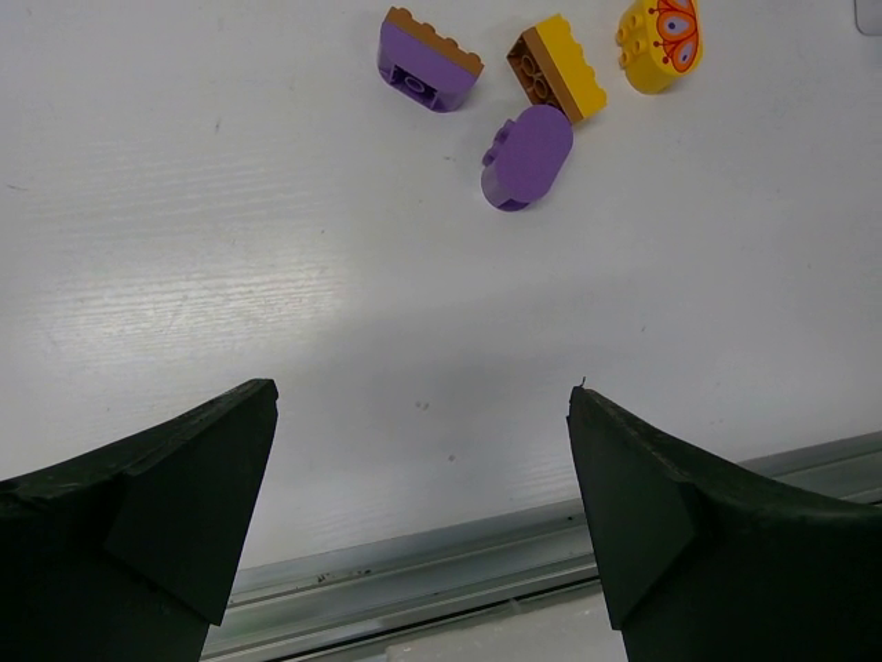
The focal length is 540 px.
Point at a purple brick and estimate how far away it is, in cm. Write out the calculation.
Pixel: (531, 148)
Edge pixels: (497, 208), (553, 108)
Apparent size = √((553 - 497)² + (208 - 108)²) = 115 px
Actual size ≈ 6.8 cm
Distance = focal length · actual size / apparent size = 540 · 6.8 / 115 = 31.9 cm
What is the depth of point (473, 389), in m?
0.357
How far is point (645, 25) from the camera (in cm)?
34.1
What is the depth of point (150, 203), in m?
0.317
